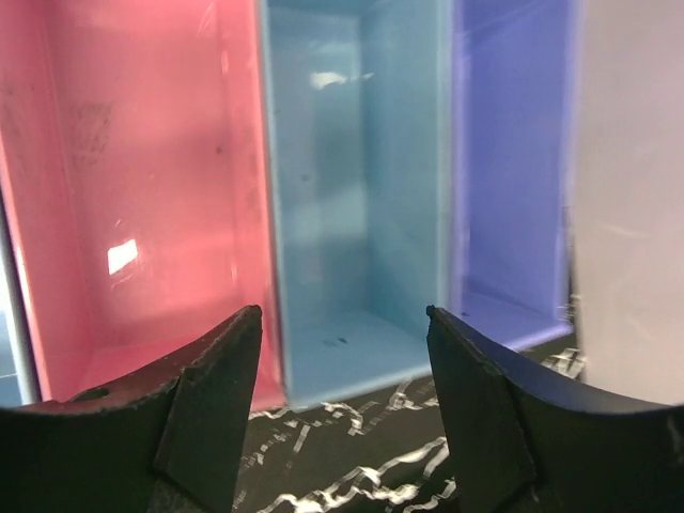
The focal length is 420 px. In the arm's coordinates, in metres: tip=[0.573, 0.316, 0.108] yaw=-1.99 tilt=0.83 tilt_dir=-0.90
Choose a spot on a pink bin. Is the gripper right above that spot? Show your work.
Pink bin: at (134, 160)
Spot straight below the gripper: (275, 277)
Gap right in the image ≈ -0.062 m
Gap up in the image ≈ 0.059 m
Image right, in the arm's axes = (cos(yaw), sin(yaw)) = (cos(-1.99), sin(-1.99)) = (-0.407, -0.913)
Image up, in the arm's axes = (-sin(yaw), cos(yaw)) = (0.913, -0.407)
Move = gap right * image right + gap up * image up = -0.062 * (-0.407, -0.913) + 0.059 * (0.913, -0.407) = (0.079, 0.033) m
Target = tip + move = (0.573, 0.316) + (0.079, 0.033) = (0.652, 0.349) m
Length of the move = sqrt(0.079^2 + 0.033^2) = 0.086 m
Lined up (within 0.02 m)? 0.086 >= 0.02, so no
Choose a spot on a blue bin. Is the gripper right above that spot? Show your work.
Blue bin: at (359, 68)
Spot straight below the gripper: (275, 277)
Gap right in the image ≈ 0.047 m
Gap up in the image ≈ 0.108 m
Image right, in the arm's axes = (cos(yaw), sin(yaw)) = (cos(-1.99), sin(-1.99)) = (-0.407, -0.913)
Image up, in the arm's axes = (-sin(yaw), cos(yaw)) = (0.913, -0.407)
Move = gap right * image right + gap up * image up = 0.047 * (-0.407, -0.913) + 0.108 * (0.913, -0.407) = (0.079, -0.087) m
Target = tip + move = (0.573, 0.316) + (0.079, -0.087) = (0.652, 0.229) m
Length of the move = sqrt(0.079^2 + (-0.087)^2) = 0.118 m
Lined up (within 0.02 m)? 0.118 >= 0.02, so no
